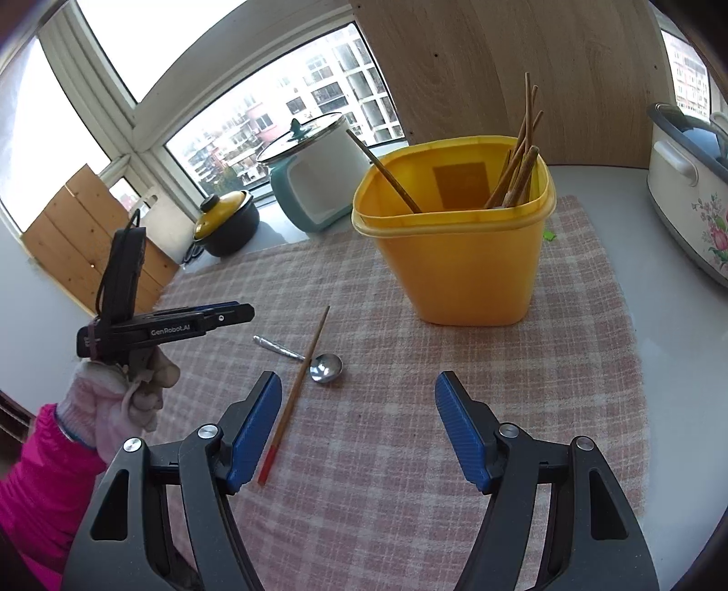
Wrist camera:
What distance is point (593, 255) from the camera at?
8.8 in
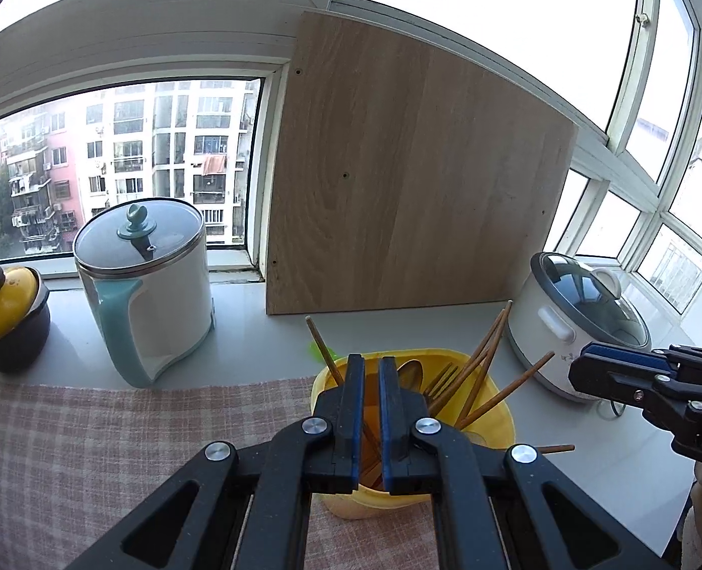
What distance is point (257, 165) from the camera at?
16.1 in
